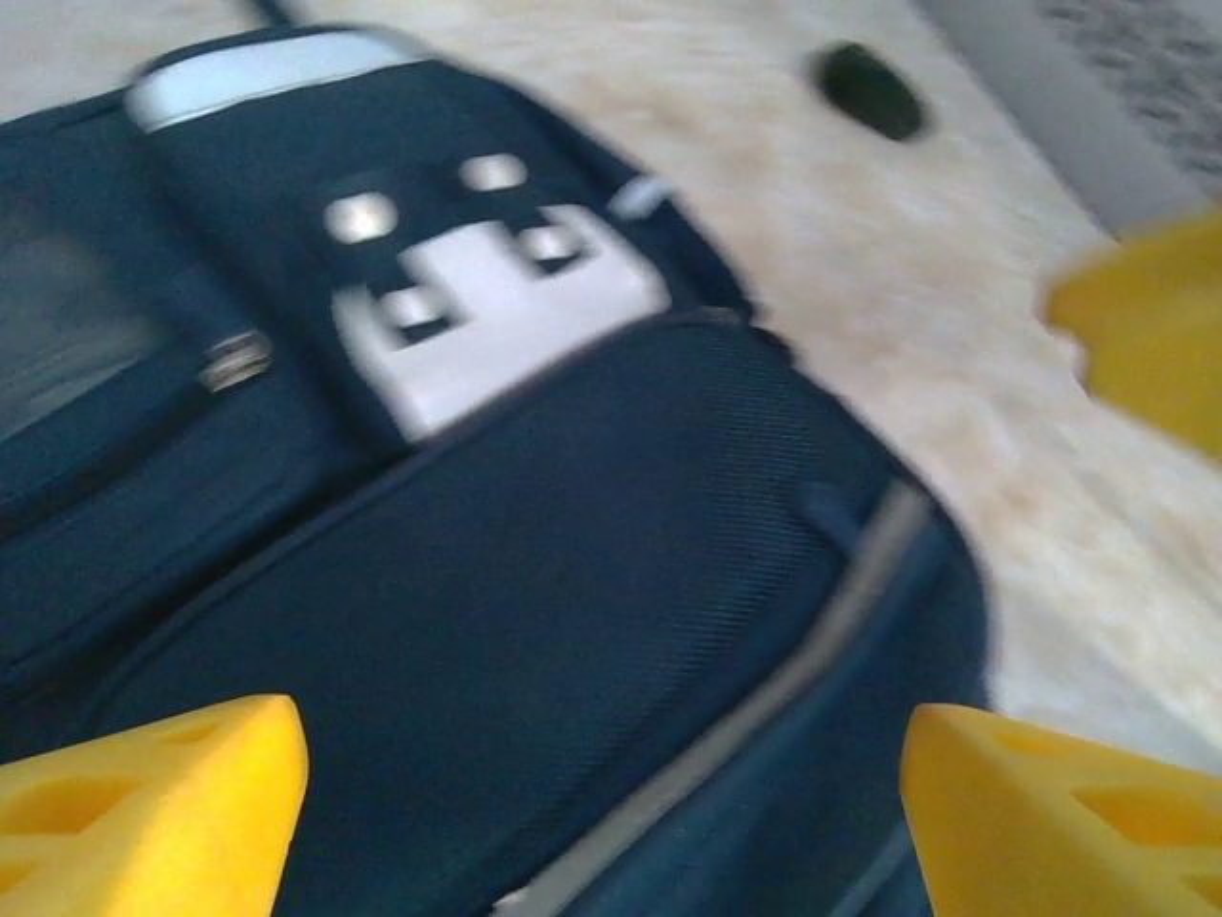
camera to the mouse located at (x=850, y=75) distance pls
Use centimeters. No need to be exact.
It's 53 cm away.
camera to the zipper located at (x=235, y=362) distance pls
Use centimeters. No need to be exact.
It's 22 cm away.
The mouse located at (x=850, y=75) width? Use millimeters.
I'd say 44 mm.
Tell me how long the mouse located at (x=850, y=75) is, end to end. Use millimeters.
Around 92 mm, longest side.
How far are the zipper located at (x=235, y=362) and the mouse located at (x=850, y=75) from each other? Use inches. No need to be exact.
They're about 19 in apart.
